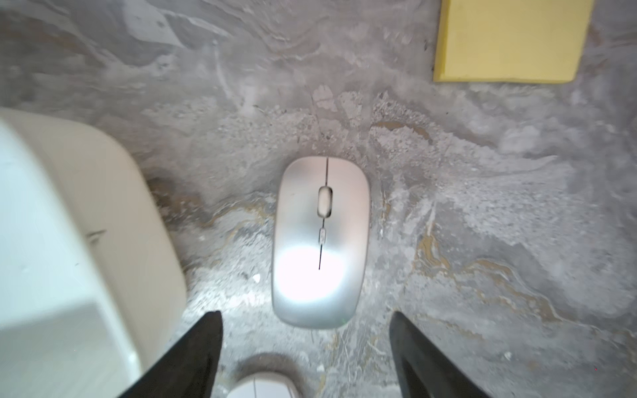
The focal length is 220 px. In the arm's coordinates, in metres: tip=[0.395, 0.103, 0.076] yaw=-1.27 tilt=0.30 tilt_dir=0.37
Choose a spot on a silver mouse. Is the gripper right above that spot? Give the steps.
Silver mouse: pixel (322, 241)
Going straight down, the gripper lands at: (308, 270)
Offset right in the picture ~ 0.008 m
Offset up in the picture ~ 0.019 m
Picture right, in the arm's axes = (cos(yaw), sin(yaw)) = (cos(-1.27), sin(-1.27)) = (0.296, -0.955)
Picture up, in the arm's axes = (-sin(yaw), cos(yaw)) = (0.955, 0.296)
Move = offset right * picture right + offset up * picture up = 0.008 * (0.296, -0.955) + 0.019 * (0.955, 0.296) = (0.021, -0.002) m
Target = tip + move = (0.395, 0.103) + (0.021, -0.002) = (0.416, 0.101) m
Distance to move = sqrt(0.021**2 + (-0.002)**2) = 0.021 m
Lined up (within 0.02 m)? 0.021 >= 0.02, so no
